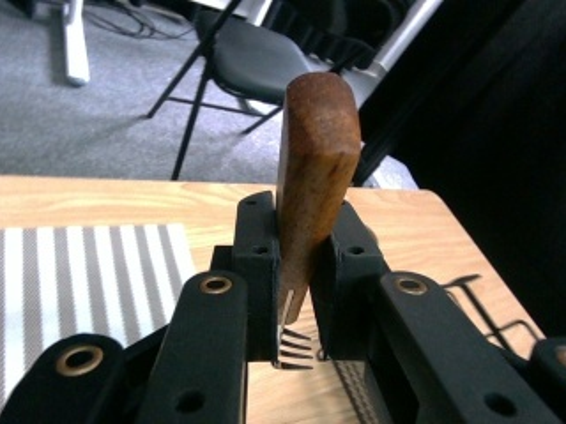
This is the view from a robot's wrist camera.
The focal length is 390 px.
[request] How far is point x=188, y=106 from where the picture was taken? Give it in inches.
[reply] 60.3 in
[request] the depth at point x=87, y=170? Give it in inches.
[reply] 43.4 in
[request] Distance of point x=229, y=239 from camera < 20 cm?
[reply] no
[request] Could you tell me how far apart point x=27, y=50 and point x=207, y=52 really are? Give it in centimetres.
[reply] 78.6 cm
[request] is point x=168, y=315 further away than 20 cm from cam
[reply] yes
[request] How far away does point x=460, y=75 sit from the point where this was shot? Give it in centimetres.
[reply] 147.4 cm
